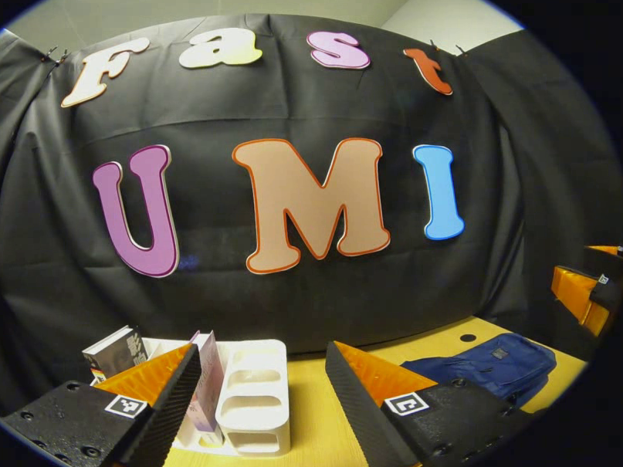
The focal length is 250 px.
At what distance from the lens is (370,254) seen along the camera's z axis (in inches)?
23.15

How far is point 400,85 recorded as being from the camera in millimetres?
597

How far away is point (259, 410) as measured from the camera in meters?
0.28

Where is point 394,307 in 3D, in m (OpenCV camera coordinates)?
(0.238, 0.227, 0.631)

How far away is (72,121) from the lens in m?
0.39

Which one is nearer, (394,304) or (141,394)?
(141,394)

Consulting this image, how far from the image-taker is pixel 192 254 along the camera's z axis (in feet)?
1.62

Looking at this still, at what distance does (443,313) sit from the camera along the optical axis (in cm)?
68.1

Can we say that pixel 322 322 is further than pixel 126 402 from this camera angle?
Yes

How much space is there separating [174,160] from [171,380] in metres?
0.53

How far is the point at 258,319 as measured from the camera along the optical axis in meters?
0.55

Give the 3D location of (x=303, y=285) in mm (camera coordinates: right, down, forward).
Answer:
(-15, 137, 556)

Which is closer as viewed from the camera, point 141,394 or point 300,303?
point 141,394

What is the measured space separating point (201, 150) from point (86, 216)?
0.35 m

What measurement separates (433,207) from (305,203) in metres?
0.37

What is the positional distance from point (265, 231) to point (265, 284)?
0.14 metres

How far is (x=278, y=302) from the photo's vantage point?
55.1cm

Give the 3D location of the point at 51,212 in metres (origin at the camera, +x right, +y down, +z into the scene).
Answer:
(-0.663, -0.067, 0.368)

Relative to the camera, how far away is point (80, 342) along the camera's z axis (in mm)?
396

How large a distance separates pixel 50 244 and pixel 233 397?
0.62 m

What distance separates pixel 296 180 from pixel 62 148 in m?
0.67
